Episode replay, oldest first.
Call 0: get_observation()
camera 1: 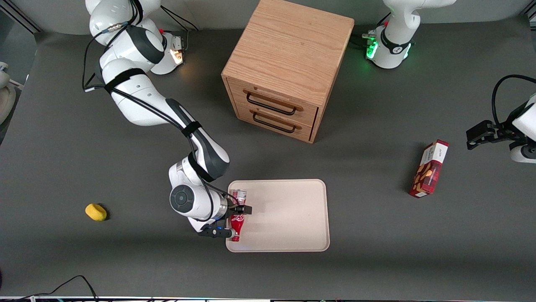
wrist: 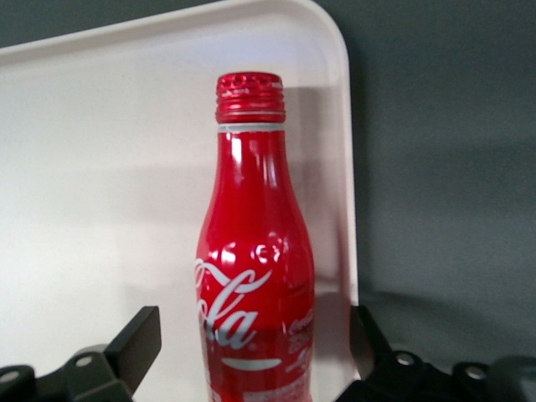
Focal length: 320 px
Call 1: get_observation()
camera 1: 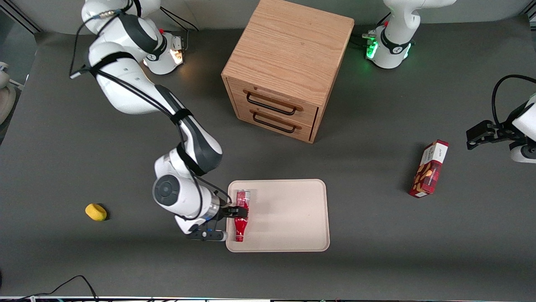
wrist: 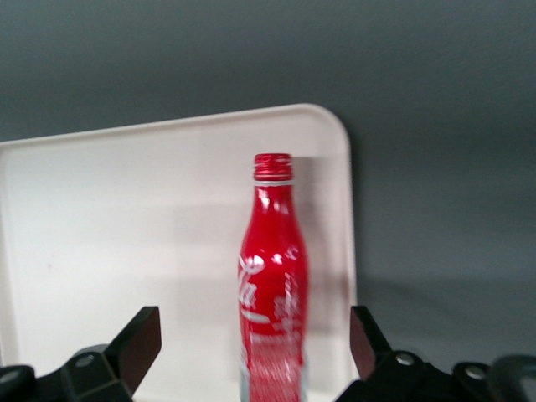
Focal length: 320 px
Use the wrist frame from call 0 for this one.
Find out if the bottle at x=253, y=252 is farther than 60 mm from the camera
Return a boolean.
true
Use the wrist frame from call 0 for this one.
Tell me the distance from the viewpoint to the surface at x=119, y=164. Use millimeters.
192
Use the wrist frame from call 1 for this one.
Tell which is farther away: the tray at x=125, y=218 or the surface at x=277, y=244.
tray at x=125, y=218
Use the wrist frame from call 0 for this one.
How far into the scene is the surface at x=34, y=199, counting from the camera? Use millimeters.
213
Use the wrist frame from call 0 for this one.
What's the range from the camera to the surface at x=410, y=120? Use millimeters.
150
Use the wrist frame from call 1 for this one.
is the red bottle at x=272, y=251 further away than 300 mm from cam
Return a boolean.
false
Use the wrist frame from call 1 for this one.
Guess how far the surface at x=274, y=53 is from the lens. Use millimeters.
268
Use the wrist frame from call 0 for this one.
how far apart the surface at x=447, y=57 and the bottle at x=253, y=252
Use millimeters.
121
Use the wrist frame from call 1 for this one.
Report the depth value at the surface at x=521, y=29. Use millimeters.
223
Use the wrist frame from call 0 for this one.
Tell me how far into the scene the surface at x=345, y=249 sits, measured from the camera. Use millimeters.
166
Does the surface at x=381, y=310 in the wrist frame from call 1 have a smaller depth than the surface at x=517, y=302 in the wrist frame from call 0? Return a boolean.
false
